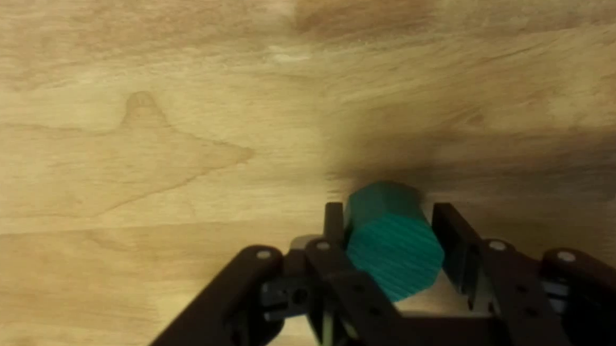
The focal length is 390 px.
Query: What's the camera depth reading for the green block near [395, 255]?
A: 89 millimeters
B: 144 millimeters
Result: B
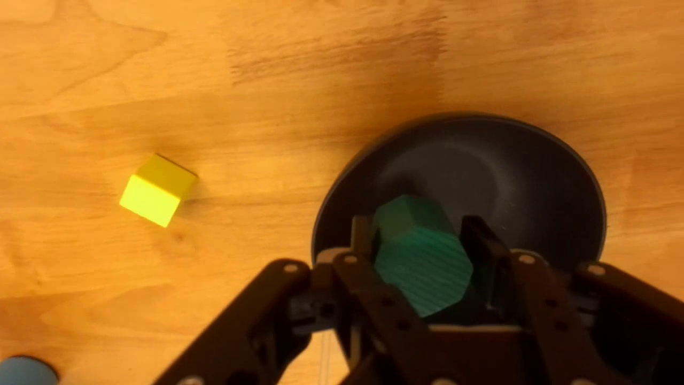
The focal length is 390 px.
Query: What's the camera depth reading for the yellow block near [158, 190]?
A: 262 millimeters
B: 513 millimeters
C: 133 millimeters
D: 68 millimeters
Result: A
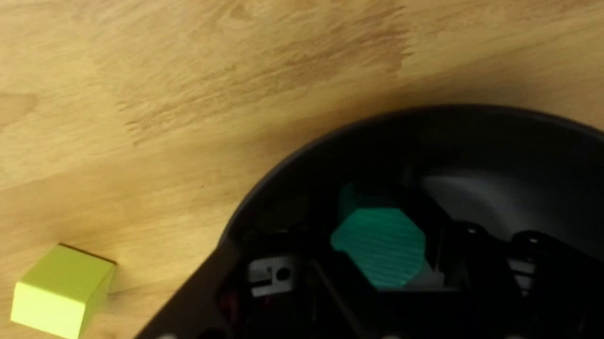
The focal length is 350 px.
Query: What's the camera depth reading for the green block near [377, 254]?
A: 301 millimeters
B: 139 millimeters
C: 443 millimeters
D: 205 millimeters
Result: B
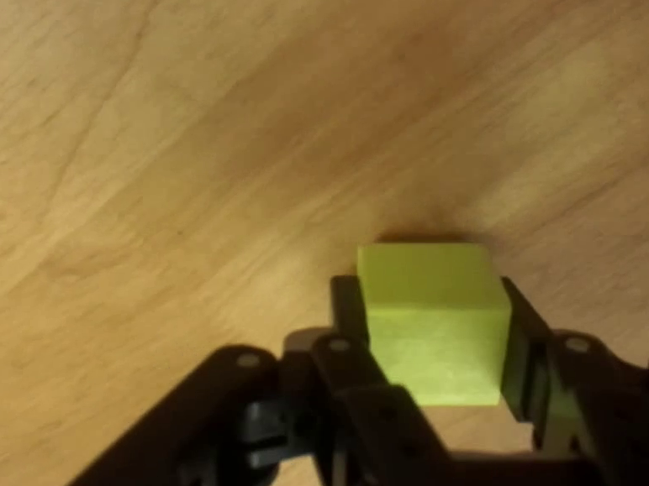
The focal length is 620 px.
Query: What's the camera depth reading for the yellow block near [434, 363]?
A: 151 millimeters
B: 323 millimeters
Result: A
